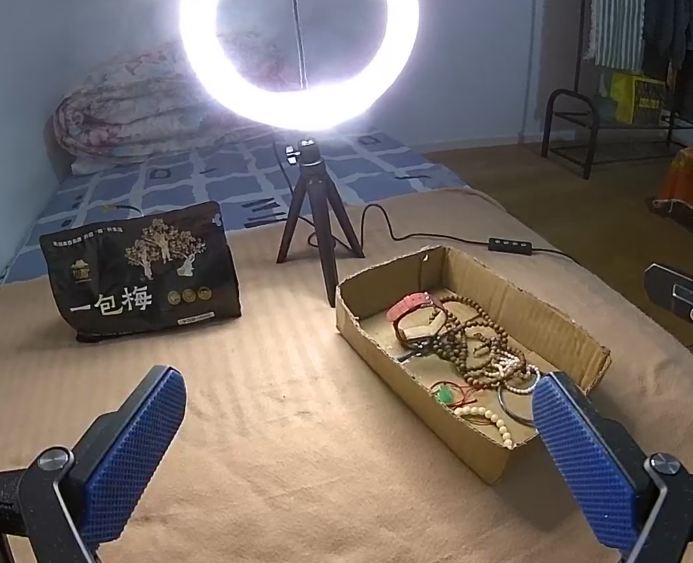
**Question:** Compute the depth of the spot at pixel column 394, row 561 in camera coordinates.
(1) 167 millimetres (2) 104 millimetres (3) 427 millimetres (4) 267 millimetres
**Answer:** (4) 267 millimetres

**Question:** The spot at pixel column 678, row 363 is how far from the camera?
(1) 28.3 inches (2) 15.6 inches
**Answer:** (2) 15.6 inches

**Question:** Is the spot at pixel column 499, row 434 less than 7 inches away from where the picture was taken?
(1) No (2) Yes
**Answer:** (1) No

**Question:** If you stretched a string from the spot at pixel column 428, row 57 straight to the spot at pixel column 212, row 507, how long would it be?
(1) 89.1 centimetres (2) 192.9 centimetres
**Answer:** (2) 192.9 centimetres

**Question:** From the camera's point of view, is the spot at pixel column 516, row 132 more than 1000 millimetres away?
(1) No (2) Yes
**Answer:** (2) Yes

